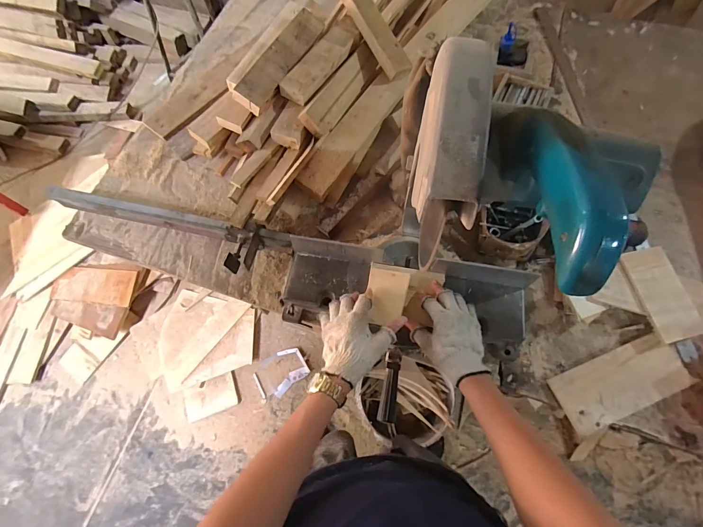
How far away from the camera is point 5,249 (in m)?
1.45

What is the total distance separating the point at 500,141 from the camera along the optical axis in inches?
14.27

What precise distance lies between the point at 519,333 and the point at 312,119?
0.55m

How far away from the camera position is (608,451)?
117.7cm

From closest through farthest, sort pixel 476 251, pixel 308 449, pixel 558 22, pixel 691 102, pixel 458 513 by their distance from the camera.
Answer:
pixel 458 513 < pixel 308 449 < pixel 476 251 < pixel 691 102 < pixel 558 22

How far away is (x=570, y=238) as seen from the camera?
0.728 feet

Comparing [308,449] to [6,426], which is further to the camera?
[6,426]

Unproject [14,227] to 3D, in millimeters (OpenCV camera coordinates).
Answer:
(-1432, -154, 1481)

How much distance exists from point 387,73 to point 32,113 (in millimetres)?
1686

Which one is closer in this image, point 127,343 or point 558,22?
point 558,22

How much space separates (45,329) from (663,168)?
2030mm

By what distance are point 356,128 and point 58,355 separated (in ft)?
4.79

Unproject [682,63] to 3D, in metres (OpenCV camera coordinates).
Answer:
(0.824, -0.498, 0.867)

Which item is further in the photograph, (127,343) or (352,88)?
(127,343)

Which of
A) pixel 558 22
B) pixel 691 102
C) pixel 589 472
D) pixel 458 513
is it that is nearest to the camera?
pixel 458 513

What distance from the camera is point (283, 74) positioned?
2.321ft

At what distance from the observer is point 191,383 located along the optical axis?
1279 millimetres

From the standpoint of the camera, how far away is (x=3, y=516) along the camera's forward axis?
1183mm

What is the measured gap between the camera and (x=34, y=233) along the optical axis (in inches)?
57.41

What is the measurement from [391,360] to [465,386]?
143 mm

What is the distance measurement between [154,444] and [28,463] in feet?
1.58

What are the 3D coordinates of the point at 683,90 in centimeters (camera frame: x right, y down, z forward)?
(79.3, -41.3, 83.3)

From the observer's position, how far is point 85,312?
51.95 inches
